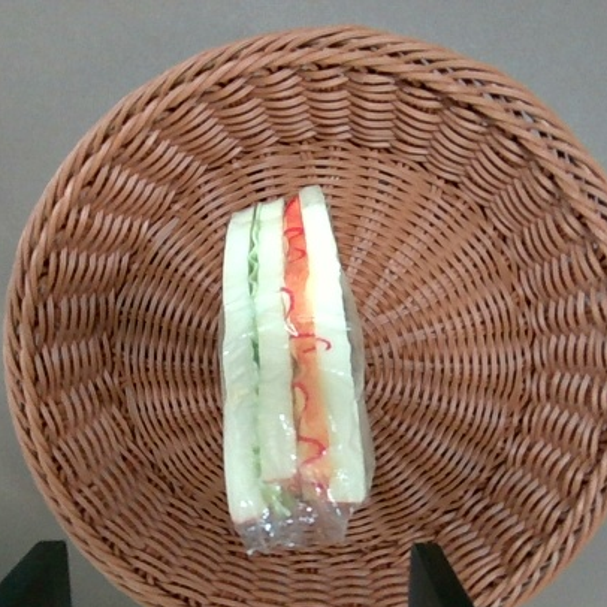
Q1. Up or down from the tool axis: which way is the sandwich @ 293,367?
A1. Up.

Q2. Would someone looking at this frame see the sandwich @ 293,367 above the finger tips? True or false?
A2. True.

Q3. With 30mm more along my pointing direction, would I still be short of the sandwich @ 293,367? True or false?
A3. True.

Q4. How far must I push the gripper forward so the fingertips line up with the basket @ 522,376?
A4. Around 13.7cm.

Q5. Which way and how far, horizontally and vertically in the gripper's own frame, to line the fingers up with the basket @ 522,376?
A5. Right 13.3cm, up 2.5cm.

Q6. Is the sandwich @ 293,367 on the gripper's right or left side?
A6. Right.

